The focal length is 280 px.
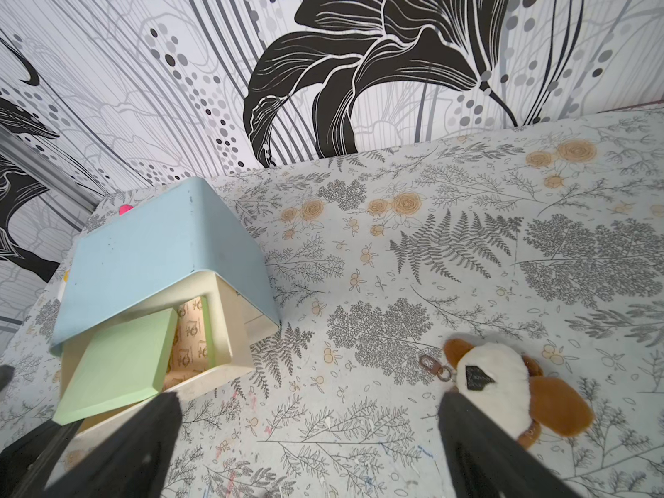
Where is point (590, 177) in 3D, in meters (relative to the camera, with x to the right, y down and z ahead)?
(0.309, -0.080, 0.364)

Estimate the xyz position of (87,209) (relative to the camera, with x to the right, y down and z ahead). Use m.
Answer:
(-0.658, -0.098, 0.695)

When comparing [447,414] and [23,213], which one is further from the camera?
[23,213]

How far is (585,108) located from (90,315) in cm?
64.4

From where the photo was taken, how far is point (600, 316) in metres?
0.290

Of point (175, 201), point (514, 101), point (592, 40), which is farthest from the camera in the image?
point (514, 101)

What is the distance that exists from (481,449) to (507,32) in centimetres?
44.4

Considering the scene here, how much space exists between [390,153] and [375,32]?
0.160 metres

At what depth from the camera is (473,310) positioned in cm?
32.0

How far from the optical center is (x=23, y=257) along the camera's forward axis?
57.0 centimetres

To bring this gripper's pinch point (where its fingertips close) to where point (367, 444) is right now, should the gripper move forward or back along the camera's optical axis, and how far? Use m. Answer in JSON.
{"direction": "forward", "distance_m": 0.186}

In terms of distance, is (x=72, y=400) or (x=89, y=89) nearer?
(x=72, y=400)

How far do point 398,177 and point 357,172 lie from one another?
68 millimetres

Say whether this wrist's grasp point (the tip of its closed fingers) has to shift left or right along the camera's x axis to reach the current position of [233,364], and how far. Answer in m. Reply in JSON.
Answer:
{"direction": "left", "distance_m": 0.072}

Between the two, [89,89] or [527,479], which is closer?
[527,479]

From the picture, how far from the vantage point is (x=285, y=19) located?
36.3 cm

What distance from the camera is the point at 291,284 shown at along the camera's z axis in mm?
396

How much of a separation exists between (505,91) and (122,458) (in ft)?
1.696

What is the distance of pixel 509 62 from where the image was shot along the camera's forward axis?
1.261 feet

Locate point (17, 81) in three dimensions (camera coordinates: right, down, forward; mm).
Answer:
(-559, -278, 448)

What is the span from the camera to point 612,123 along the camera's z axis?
394 millimetres

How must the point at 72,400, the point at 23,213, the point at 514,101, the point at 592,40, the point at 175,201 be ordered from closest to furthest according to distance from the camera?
the point at 72,400 → the point at 175,201 → the point at 592,40 → the point at 514,101 → the point at 23,213

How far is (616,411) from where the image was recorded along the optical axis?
9.95 inches

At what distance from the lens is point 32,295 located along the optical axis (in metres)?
0.582

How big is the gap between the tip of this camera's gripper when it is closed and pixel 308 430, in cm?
24.3

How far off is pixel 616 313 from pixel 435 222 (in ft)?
0.613

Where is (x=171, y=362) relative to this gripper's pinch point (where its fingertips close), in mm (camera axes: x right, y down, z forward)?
(-141, 46, 150)
